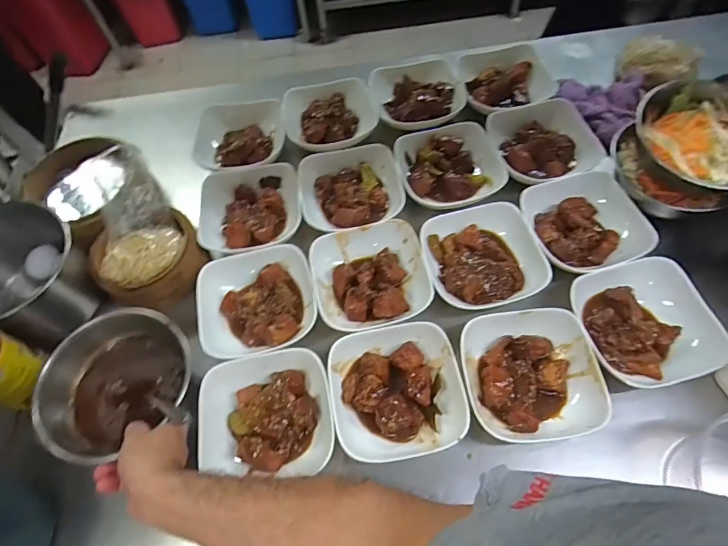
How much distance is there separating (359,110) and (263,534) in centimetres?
64.8

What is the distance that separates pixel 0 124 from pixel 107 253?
1.100 feet

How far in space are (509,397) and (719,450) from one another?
0.730 feet

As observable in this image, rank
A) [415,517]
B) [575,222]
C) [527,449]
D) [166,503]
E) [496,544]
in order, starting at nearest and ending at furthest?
[496,544] < [415,517] < [166,503] < [527,449] < [575,222]

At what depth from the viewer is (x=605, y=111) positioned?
700mm

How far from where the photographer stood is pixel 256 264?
0.596m

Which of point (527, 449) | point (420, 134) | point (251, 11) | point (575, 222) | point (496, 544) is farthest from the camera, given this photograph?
point (251, 11)

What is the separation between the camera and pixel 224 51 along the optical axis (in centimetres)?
242.2

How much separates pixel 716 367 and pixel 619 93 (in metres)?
0.464

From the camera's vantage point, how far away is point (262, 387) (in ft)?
1.682

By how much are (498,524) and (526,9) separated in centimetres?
287.4

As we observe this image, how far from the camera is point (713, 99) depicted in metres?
0.583

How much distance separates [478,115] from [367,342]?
0.411m

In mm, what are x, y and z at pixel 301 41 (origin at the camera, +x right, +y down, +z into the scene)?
(-347, -1277, 2369)

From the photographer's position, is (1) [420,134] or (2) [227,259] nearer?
(2) [227,259]

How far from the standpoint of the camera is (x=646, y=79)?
0.706 m

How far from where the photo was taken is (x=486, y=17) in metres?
2.441

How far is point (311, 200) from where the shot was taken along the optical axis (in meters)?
0.655

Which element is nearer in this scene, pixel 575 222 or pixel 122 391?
pixel 122 391

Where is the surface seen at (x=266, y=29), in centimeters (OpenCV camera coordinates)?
(-52.9, -131.7, 232.2)

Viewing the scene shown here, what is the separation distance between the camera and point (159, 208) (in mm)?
605

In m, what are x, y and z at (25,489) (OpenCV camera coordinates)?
(-0.391, 0.250, 0.496)

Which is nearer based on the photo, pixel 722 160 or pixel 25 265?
pixel 722 160
